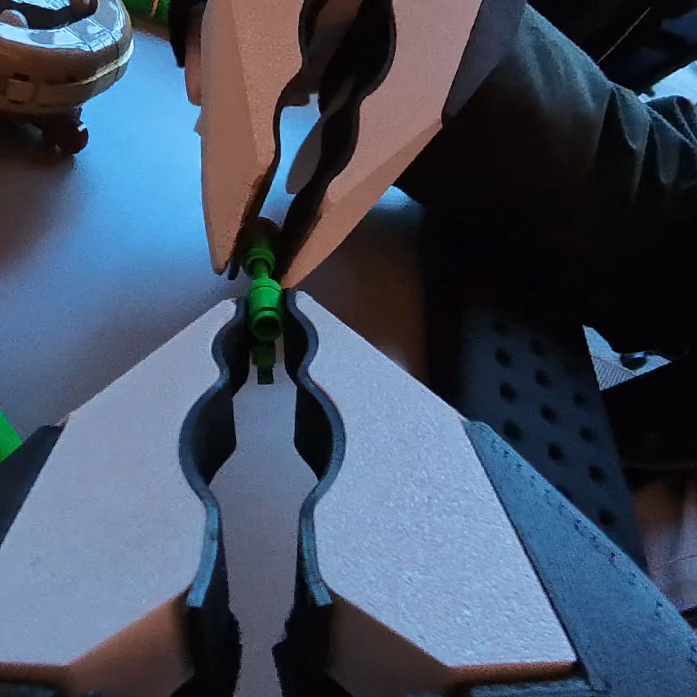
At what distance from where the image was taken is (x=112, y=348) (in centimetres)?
22.2

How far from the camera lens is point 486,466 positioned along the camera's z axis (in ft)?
0.297

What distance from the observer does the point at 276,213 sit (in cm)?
30.8

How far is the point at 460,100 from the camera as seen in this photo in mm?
173

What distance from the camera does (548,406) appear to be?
30.8cm

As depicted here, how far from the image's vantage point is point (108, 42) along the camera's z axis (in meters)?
0.241
